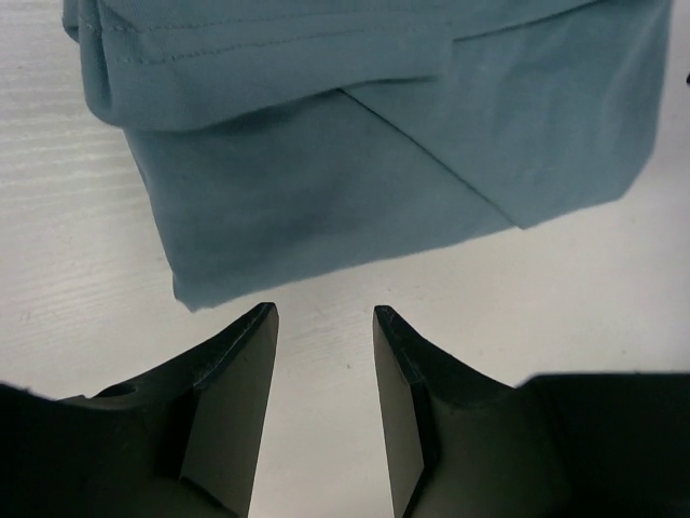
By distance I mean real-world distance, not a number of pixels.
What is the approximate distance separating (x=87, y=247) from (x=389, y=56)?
151 millimetres

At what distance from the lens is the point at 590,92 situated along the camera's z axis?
214mm

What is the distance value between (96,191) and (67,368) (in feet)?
0.29

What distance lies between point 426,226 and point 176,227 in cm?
12.6

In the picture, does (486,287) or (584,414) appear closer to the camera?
(584,414)

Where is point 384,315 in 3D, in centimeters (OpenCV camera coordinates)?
(1.3, 1.5, 13.0)

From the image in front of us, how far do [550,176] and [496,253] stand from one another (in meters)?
0.05

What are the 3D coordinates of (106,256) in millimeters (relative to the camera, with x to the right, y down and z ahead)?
(-101, -4, 180)

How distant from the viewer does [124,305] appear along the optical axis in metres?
0.19

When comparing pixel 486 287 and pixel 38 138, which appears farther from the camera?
pixel 486 287

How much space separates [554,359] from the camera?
0.32 m

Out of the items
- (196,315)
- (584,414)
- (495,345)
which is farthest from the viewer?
(495,345)

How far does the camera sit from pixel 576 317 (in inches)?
12.27

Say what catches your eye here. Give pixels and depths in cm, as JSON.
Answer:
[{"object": "t-shirt", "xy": [356, 141], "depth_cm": 19.4}]

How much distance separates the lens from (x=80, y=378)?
19.9 centimetres

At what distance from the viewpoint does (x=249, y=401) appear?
10.9 centimetres

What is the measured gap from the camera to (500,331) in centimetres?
28.8

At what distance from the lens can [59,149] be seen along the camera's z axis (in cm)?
15.7
